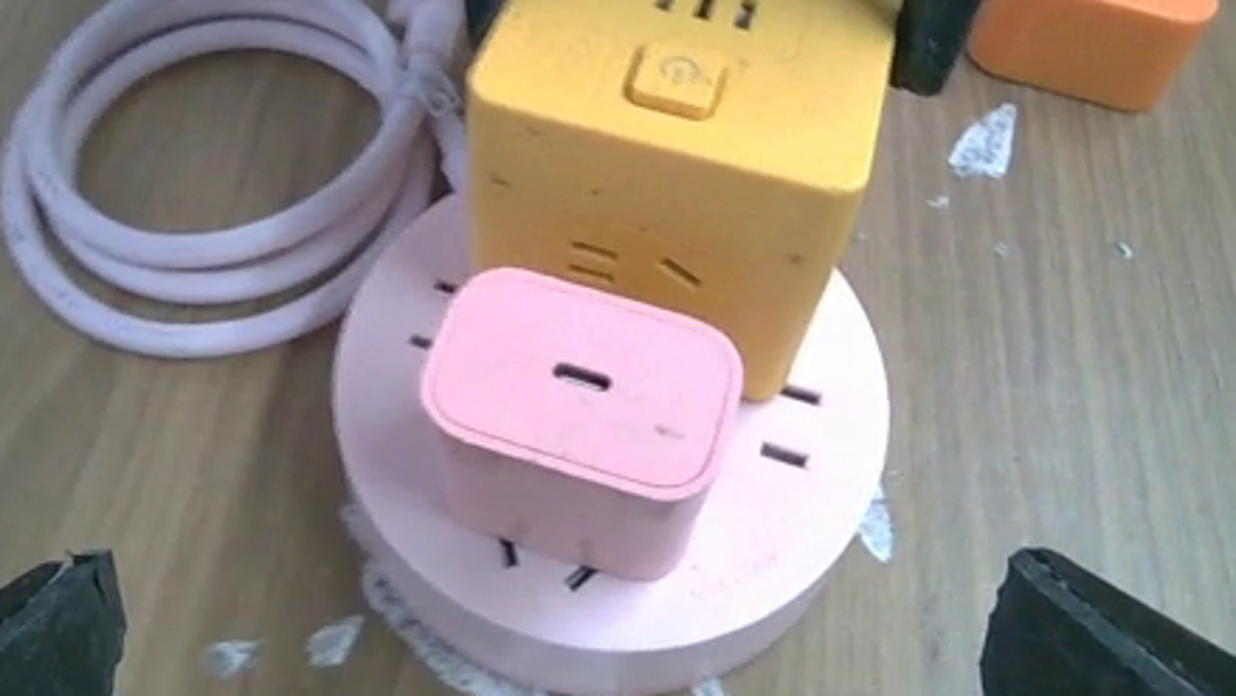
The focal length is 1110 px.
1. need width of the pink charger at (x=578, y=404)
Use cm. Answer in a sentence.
It measures about 4.2 cm.
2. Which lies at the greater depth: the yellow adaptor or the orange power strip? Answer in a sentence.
My answer is the orange power strip.
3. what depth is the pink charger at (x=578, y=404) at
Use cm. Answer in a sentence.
Its depth is about 14.9 cm.
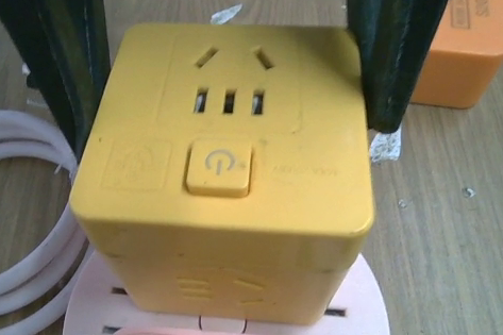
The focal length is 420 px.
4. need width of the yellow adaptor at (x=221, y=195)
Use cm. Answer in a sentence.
It measures about 5.6 cm.
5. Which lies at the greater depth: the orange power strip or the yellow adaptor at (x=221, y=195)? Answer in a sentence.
My answer is the orange power strip.
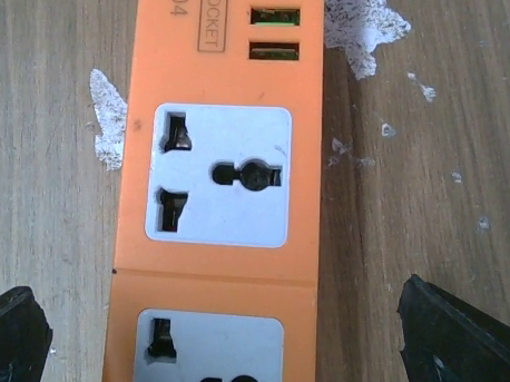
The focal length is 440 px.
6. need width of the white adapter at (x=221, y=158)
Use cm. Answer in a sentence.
It measures about 3.3 cm.
